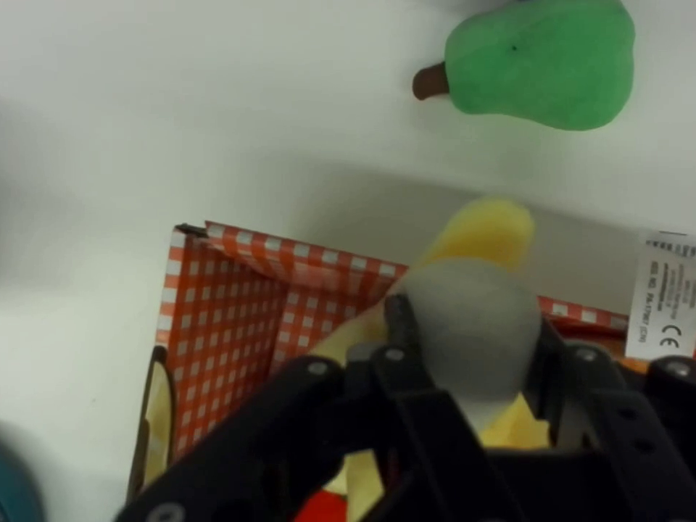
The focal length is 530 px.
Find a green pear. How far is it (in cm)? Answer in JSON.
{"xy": [540, 69], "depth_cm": 23.2}
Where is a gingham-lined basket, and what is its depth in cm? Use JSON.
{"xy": [218, 330], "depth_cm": 22.9}
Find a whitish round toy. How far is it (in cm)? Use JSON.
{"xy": [477, 308], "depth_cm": 15.6}
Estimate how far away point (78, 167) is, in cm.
28.6
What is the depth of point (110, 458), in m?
0.307
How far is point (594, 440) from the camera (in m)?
0.094
